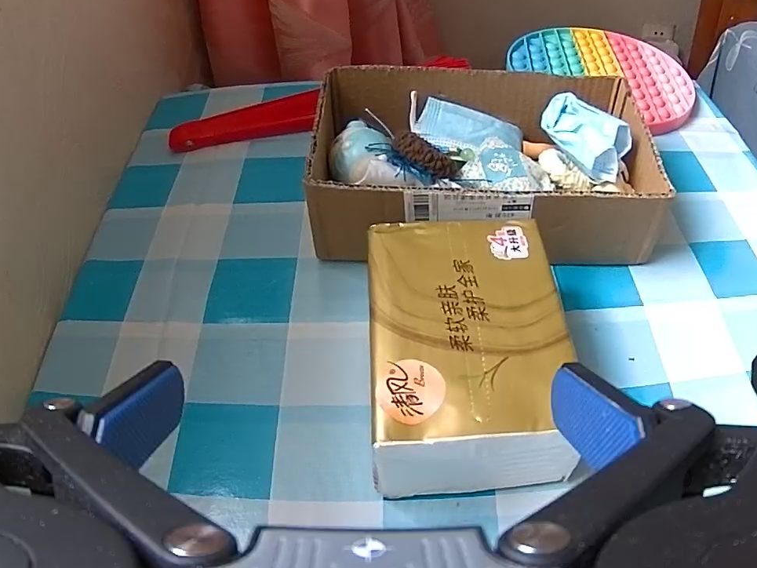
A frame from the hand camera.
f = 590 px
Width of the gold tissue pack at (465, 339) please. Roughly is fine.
0.09 meters

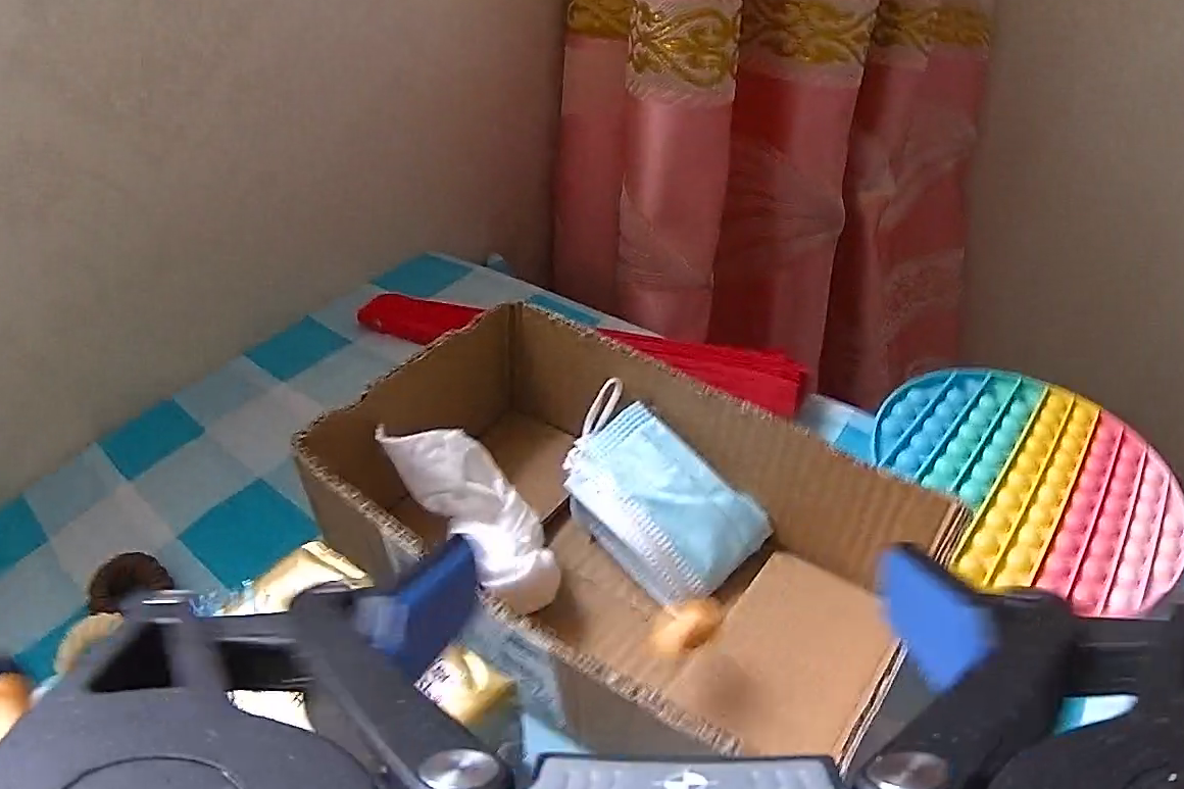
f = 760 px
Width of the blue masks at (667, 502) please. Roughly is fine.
0.06 meters

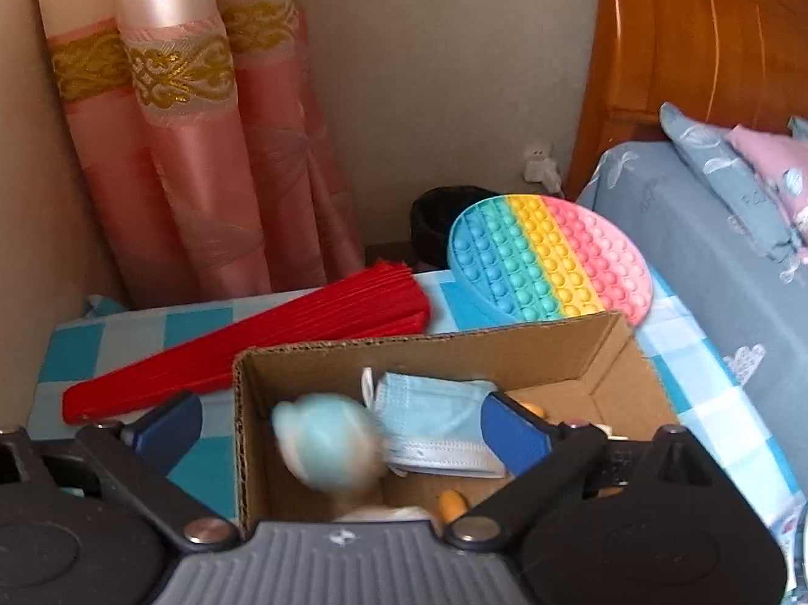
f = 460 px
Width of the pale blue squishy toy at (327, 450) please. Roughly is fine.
0.05 meters

